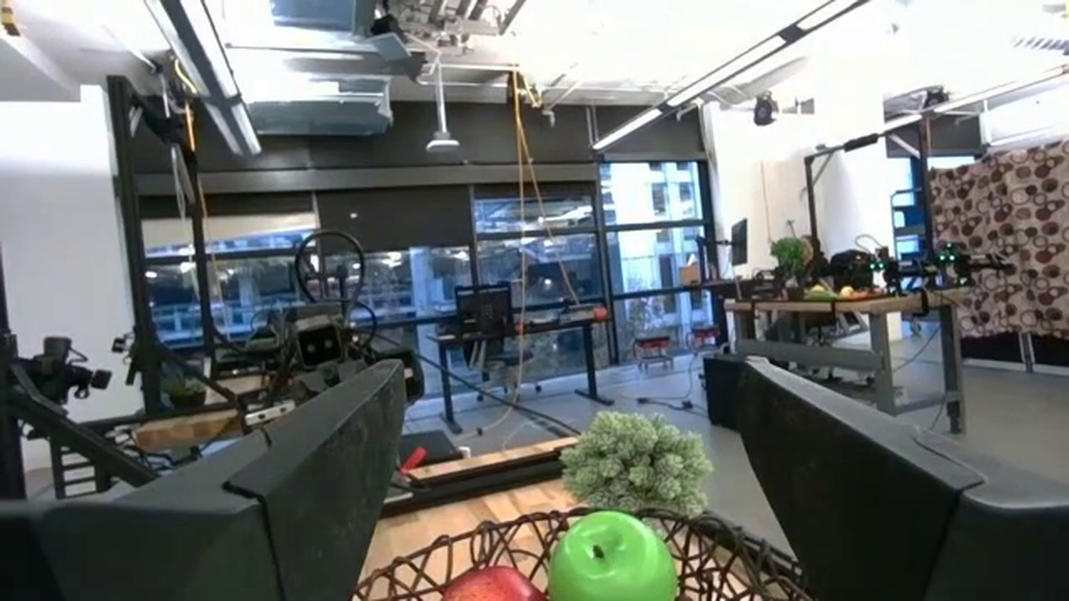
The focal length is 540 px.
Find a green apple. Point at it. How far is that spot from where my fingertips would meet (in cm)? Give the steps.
Where the fingertips would meet: at (583, 387), depth ≈ 10.9 cm
Green apple: at (610, 561), depth ≈ 32.2 cm
Forward = object depth - fingertip depth = 32.2 - 10.9 = 21.3 cm
Right of the fingertips ≈ 3.7 cm
Down from the fingertips ≈ 14.1 cm
Total distance = √(forward² + right² + down²) = √(21.3² + 3.7² + 14.1²) = 25.8 cm
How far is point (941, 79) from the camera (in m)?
3.956
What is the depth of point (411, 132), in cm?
371.7
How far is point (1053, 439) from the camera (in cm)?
271.2
